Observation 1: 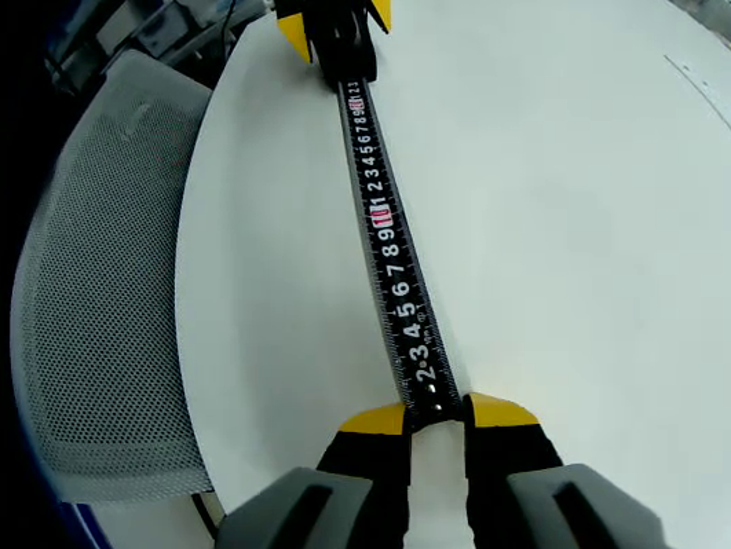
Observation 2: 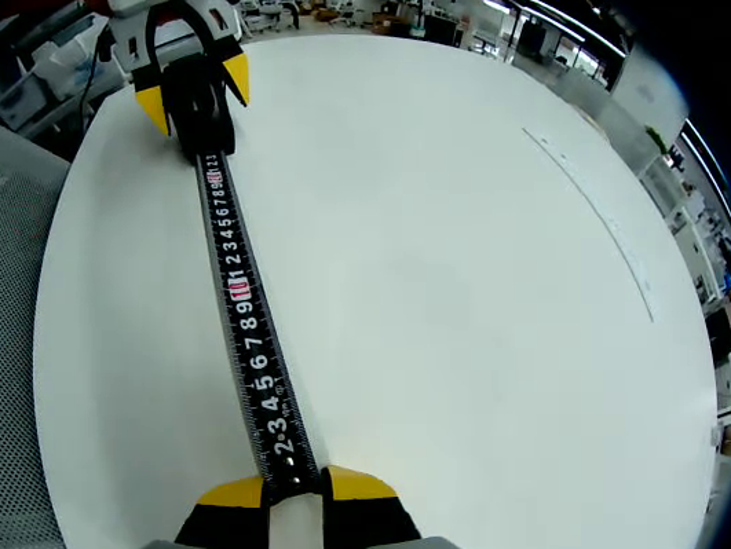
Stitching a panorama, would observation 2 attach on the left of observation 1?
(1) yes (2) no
2
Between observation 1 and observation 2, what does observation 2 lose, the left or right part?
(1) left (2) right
1
